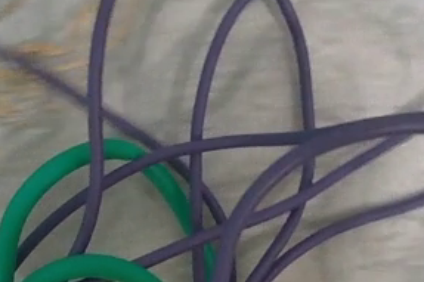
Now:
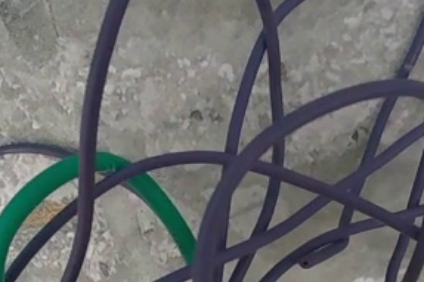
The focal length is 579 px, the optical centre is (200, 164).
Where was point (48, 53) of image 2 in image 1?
out of view
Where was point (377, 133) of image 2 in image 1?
out of view
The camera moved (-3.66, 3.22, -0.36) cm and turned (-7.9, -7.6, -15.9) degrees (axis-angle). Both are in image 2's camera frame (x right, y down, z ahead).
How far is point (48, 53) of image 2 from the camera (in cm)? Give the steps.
Match in image 1: out of view, so can't triangulate
Estimated depth ≈ 11.5 cm
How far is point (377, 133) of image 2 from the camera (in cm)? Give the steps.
Match in image 1: out of view, so can't triangulate
Estimated depth ≈ 10.6 cm
